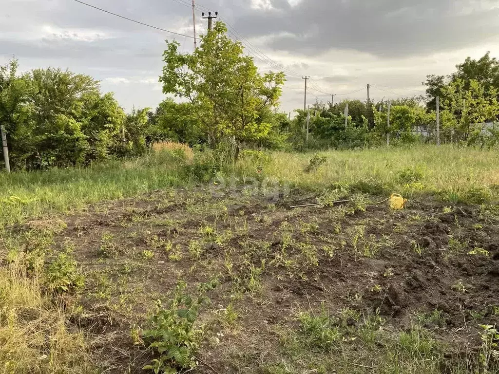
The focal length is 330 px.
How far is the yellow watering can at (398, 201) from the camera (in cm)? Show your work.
Edges: (388, 201), (406, 201)
Actual size ~ 27.8 cm
Size in pixels = 406 - 388 = 18 px
Distance = focal length * actual size / size in pixels = 330 * 27.8 / 18 = 509.7 cm
